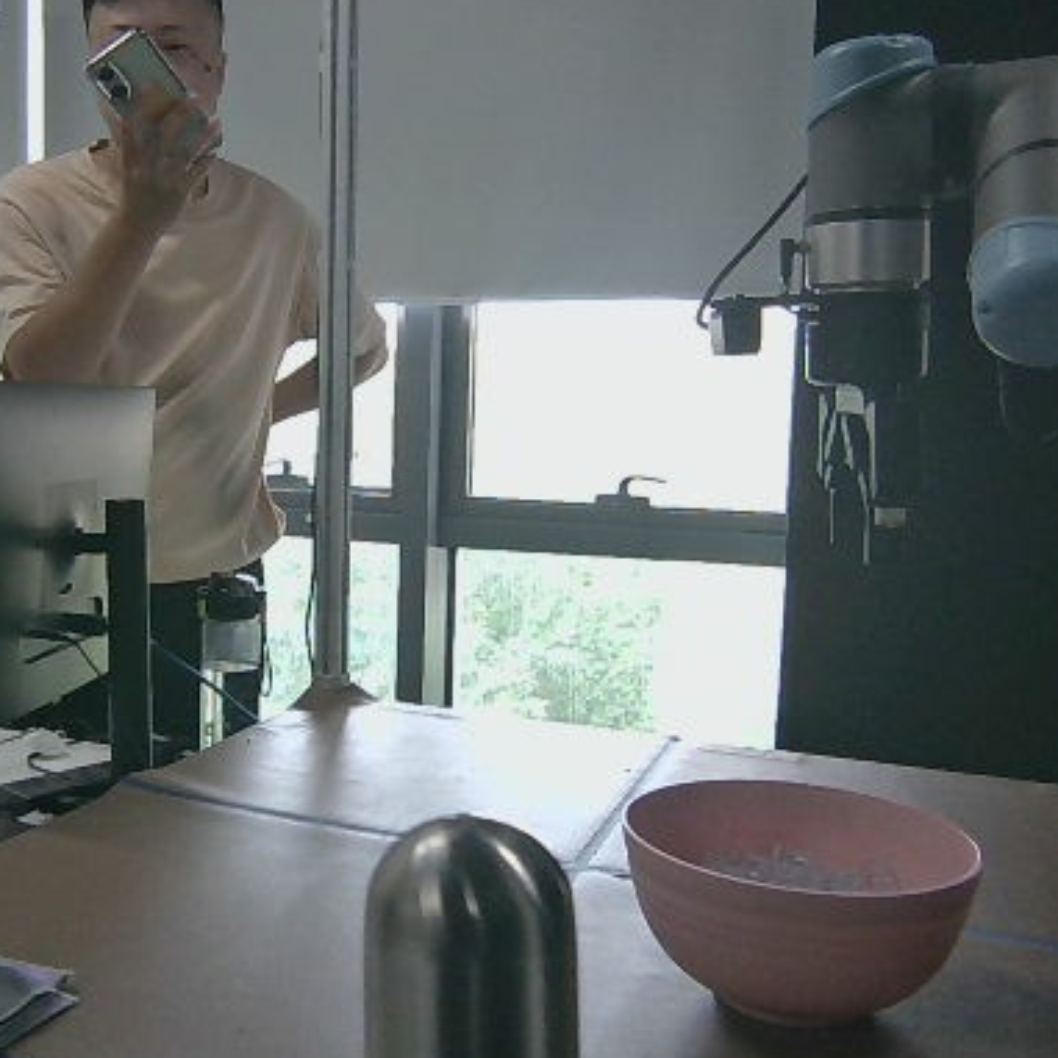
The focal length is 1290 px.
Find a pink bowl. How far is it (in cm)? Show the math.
Location: (815, 903)
Edge pixels: (640, 902), (970, 902)
Span in pixels = 970 − 640 = 330 px
Real span ≈ 14.7 cm
Depth = focal length × real span ÷ span in pixels = 1290 × 14.7 ÷ 330 = 57.5 cm
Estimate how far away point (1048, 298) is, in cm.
67.4
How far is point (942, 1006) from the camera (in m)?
0.65
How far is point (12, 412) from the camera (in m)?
1.14
